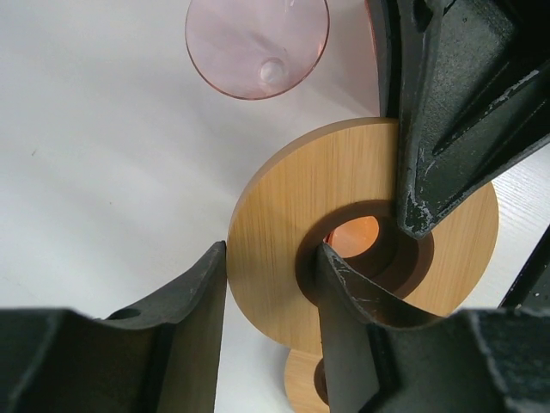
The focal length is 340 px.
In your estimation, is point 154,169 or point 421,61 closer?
point 421,61

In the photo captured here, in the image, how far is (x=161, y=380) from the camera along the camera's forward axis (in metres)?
0.06

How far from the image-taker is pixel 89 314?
38.8 cm

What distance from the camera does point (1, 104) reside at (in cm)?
39.8

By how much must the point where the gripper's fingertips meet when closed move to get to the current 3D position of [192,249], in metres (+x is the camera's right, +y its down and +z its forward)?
(-0.092, 0.027, 0.219)

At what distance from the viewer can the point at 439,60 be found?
10.1cm

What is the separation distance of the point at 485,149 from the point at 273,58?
0.29m

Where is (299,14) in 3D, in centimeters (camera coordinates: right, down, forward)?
(2.3, -20.6, 35.2)

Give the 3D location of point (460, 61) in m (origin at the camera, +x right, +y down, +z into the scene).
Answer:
(0.056, -0.045, 0.102)

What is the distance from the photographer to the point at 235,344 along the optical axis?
363mm

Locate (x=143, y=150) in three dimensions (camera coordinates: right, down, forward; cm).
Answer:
(-15.1, -6.6, 37.5)

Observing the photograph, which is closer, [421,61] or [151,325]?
[151,325]

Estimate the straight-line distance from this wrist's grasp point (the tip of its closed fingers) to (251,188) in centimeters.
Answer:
3.1

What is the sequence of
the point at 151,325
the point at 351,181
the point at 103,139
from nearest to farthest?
the point at 151,325
the point at 351,181
the point at 103,139

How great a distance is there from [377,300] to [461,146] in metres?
0.07

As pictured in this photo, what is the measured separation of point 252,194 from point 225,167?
237 millimetres

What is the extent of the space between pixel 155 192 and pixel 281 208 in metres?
0.28

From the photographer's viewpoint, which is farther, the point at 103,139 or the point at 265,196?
the point at 103,139

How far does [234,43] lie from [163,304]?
34.6 centimetres

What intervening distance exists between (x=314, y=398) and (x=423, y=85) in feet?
1.04

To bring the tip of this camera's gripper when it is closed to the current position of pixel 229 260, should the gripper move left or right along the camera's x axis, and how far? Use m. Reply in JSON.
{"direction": "left", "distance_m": 0.019}

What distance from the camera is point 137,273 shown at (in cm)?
37.7

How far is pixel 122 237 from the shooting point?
379 millimetres

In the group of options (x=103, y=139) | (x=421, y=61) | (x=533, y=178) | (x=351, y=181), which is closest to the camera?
(x=421, y=61)

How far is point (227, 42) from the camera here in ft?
1.19

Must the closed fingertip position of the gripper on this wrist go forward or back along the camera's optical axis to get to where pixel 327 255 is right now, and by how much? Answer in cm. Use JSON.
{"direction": "back", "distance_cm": 2.2}

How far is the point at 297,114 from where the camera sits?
1.159 feet
